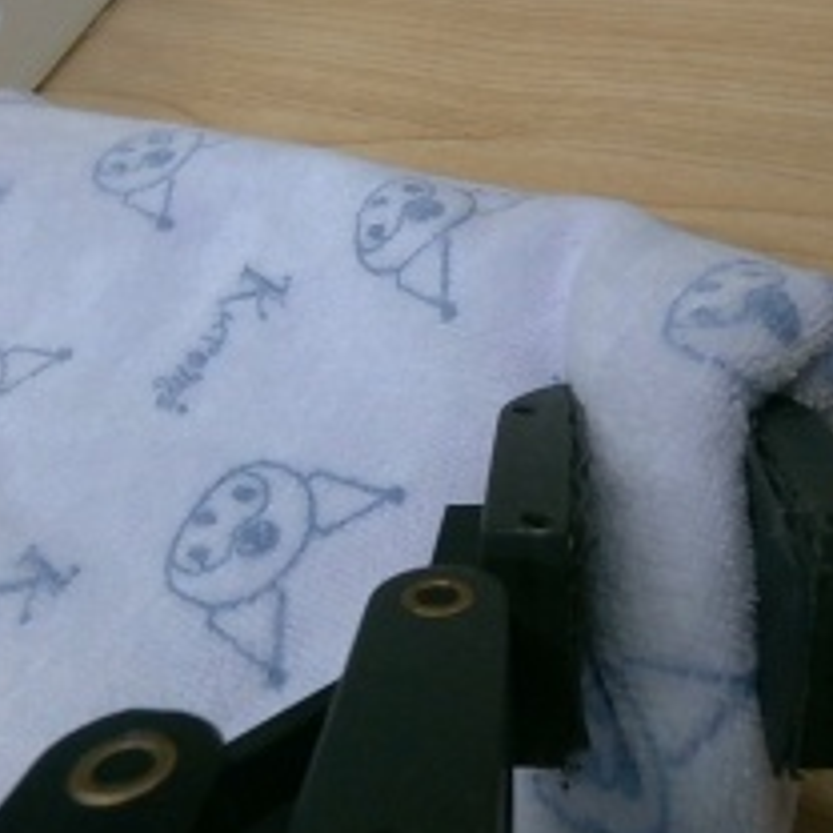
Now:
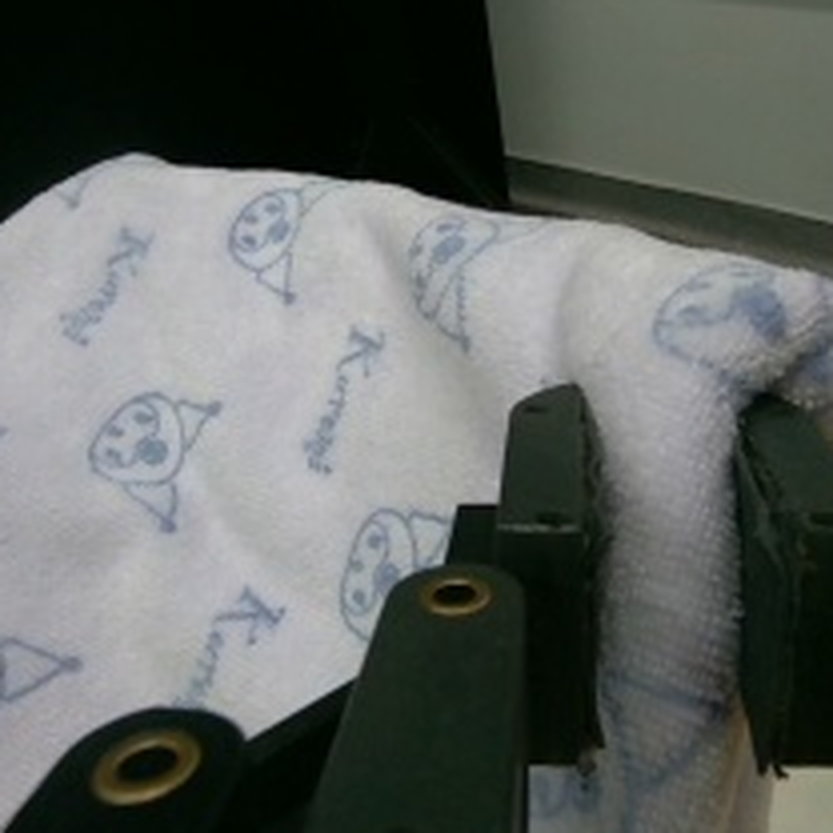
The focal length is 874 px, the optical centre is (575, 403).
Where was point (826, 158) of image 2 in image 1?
out of view
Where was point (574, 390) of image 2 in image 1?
moved
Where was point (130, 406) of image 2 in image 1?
moved
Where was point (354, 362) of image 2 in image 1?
moved
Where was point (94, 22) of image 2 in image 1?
out of view
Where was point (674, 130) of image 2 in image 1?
out of view
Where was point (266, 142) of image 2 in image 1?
out of view
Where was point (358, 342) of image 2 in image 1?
moved
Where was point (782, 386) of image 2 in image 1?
moved
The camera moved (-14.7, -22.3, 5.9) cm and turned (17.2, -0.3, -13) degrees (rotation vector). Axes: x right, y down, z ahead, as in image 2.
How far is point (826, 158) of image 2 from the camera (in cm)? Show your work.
Same point in image 1: out of view, so can't triangulate
Depth by eye ≈ 134.7 cm
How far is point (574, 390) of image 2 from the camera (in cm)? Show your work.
Same point in image 1: it moved, so can't triangulate
Depth by eye ≈ 10.0 cm
